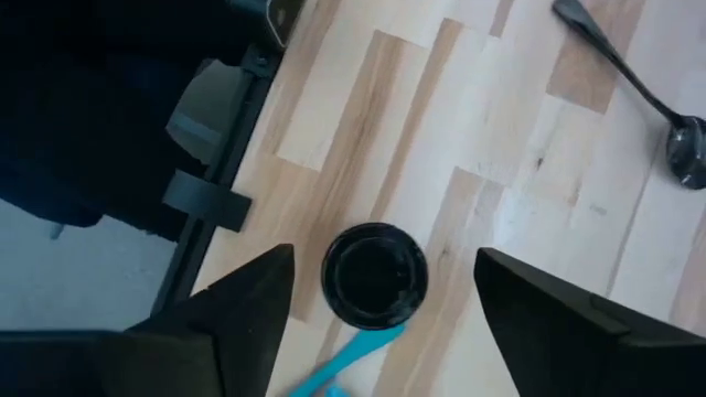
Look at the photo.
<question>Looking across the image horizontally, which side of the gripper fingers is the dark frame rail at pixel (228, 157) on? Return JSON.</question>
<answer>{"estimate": "left"}</answer>
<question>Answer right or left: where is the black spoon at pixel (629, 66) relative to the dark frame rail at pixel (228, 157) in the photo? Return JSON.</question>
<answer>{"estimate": "right"}</answer>
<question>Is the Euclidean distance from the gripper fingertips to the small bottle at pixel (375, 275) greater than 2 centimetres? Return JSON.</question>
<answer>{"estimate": true}</answer>
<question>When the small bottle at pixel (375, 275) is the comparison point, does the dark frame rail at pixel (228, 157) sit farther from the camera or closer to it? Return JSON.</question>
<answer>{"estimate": "farther"}</answer>
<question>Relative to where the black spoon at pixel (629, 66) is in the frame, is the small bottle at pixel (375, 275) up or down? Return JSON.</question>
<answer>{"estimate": "down"}</answer>
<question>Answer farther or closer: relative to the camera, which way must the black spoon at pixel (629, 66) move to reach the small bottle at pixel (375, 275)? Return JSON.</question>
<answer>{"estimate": "closer"}</answer>
